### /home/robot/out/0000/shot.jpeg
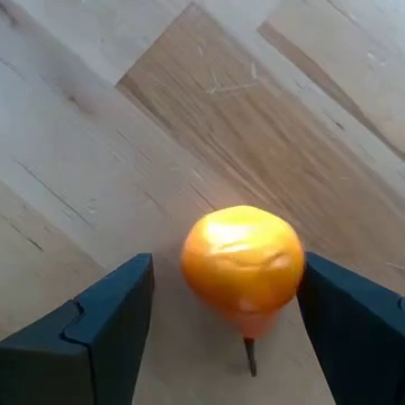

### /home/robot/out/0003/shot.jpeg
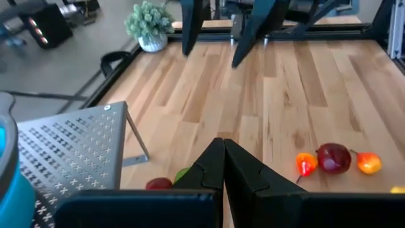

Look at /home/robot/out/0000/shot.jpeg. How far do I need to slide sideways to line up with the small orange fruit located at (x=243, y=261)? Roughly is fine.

1mm to the right

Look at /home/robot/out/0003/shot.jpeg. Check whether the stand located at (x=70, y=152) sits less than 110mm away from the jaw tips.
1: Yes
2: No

2

